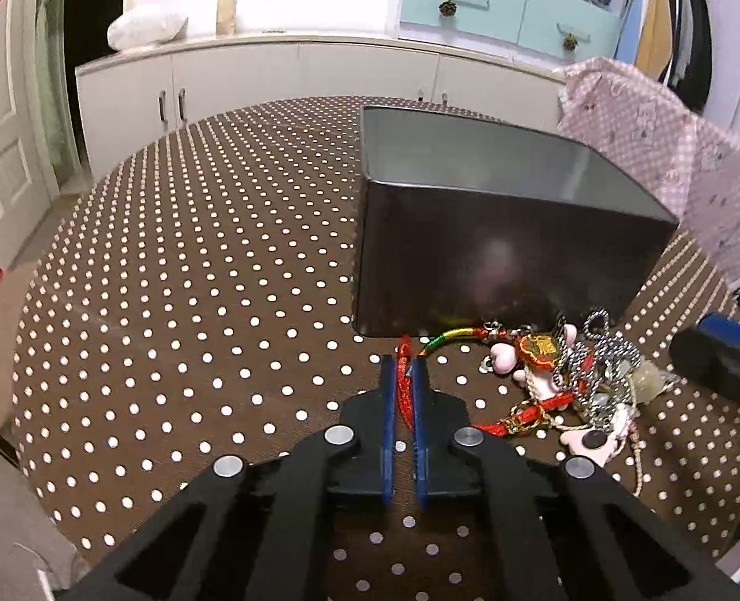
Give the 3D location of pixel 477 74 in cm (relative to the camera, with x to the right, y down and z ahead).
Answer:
(28.3, -61.4, 80.1)

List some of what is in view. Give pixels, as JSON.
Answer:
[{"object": "red cord", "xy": [403, 383]}]

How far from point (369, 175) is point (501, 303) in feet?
0.240

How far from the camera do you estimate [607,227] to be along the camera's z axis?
0.361 feet

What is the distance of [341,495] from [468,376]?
7.9 cm

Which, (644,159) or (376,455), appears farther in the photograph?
(644,159)

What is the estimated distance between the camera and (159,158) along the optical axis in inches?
10.03

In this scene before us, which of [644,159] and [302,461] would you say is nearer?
[302,461]

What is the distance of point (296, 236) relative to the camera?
0.188 meters

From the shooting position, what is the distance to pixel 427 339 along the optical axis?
0.145m

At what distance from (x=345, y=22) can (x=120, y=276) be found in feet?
4.340

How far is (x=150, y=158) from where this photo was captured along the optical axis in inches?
10.05

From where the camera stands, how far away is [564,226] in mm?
109

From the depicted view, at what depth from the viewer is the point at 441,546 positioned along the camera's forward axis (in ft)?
0.284

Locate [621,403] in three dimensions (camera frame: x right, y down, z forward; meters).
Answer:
(0.094, 0.041, 0.107)

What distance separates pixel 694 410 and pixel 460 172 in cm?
16.6

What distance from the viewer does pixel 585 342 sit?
148 mm

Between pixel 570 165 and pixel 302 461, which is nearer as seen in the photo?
pixel 302 461
